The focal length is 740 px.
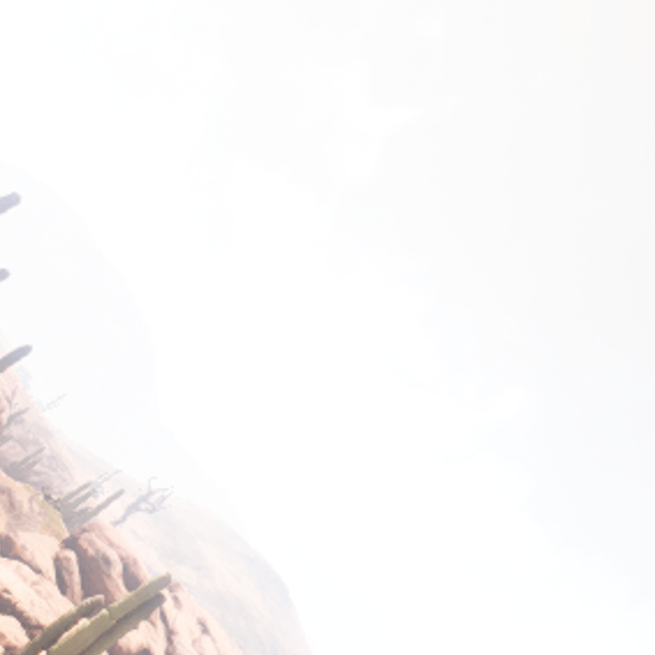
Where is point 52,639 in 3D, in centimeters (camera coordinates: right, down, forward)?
(-473, 529, 1312)

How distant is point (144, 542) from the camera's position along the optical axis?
78.5 metres

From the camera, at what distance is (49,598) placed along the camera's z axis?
66.4ft

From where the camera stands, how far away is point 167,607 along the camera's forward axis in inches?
1083

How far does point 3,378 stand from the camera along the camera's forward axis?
163 feet

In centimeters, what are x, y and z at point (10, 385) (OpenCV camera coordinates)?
(-2124, 365, 5009)

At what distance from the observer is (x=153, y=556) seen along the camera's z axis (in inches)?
3052

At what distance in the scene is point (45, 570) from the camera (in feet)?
78.1

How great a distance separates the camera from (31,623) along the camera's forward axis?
1862 centimetres

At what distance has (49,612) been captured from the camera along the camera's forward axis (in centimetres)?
1933

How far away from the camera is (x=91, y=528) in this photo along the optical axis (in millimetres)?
26881

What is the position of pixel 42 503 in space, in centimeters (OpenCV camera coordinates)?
(-1080, 653, 2866)
